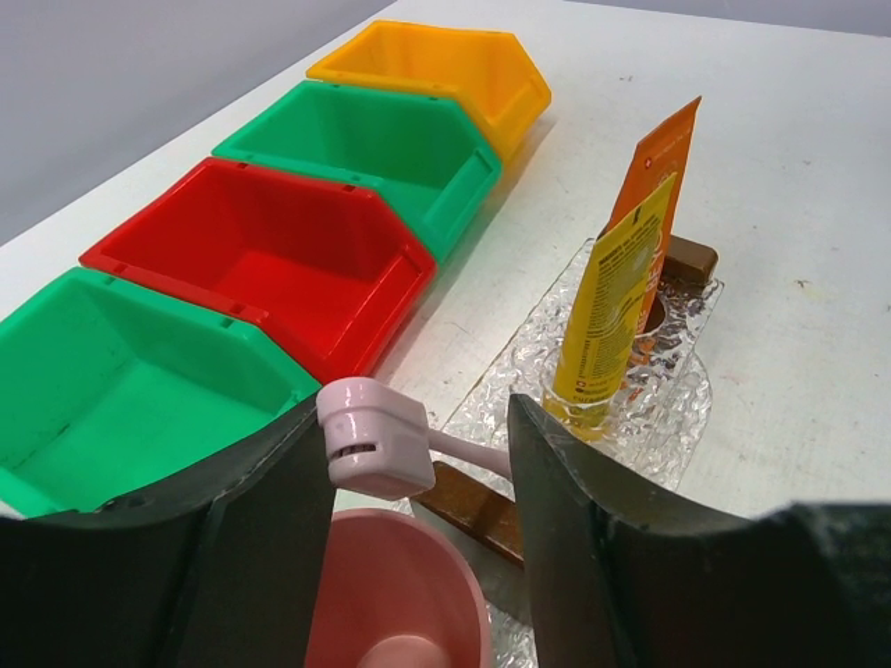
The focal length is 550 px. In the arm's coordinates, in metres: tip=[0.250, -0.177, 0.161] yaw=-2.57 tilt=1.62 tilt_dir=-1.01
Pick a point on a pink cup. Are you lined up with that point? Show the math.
Pink cup: pixel (400, 604)
Going straight down, the gripper lands at: (448, 511)
Offset right in the image ≈ -0.023 m
Offset up in the image ≈ -0.020 m
Image right, in the arm's axes = (cos(yaw), sin(yaw)) = (cos(-2.57), sin(-2.57)) = (-0.841, -0.541)
Image up, in the arm's axes = (-sin(yaw), cos(yaw)) = (0.541, -0.841)
Move = offset right * image right + offset up * image up = -0.023 * (-0.841, -0.541) + (-0.020) * (0.541, -0.841) = (0.009, 0.029) m
Goal = tip + move = (0.250, -0.177) + (0.009, 0.029) = (0.259, -0.148) m
Distance to move = sqrt(0.009^2 + 0.029^2) = 0.030 m
Lined up (within 0.02 m)? 0.030 >= 0.02, so no
